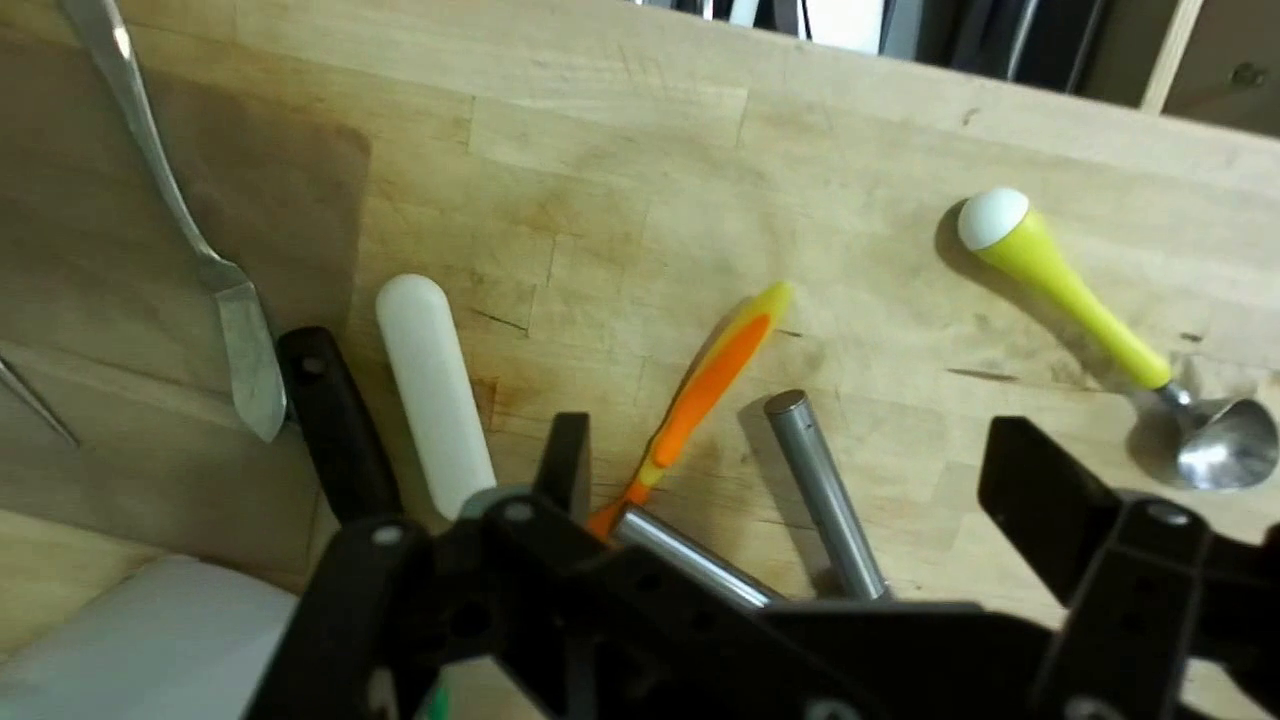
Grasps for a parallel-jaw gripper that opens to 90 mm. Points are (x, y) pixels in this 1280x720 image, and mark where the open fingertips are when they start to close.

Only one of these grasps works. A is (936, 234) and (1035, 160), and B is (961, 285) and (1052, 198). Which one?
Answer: B

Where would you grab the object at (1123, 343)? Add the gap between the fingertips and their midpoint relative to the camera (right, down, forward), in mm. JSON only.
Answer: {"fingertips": [[1026, 321], [1095, 262]], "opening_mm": 36, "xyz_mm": [177, -30, 313]}

